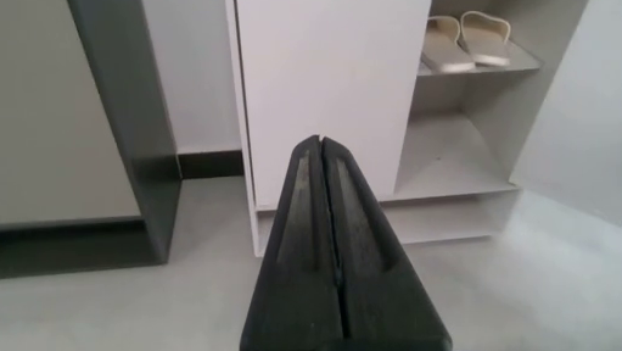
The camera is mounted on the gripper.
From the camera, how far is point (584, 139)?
That's 57.3 cm.
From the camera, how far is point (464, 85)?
That's 80.7 cm.
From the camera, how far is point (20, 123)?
That's 47.1 cm.
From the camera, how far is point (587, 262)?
That's 72.6 cm.
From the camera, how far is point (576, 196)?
That's 61.9 cm.
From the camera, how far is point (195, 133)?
That's 80.2 cm.
